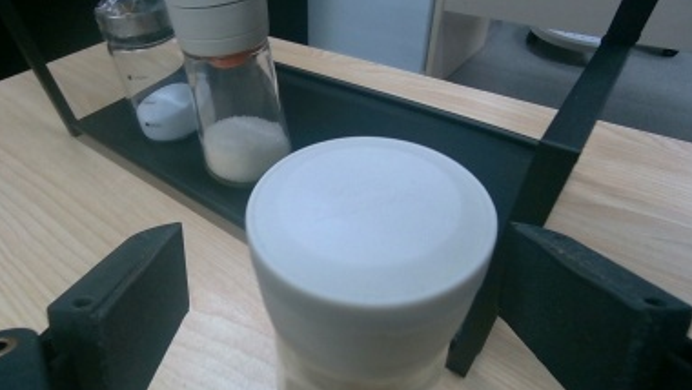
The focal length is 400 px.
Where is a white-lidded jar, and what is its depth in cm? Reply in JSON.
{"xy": [219, 24], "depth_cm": 21.0}
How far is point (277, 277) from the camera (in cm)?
7.9
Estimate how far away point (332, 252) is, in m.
0.08
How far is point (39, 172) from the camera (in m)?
0.35
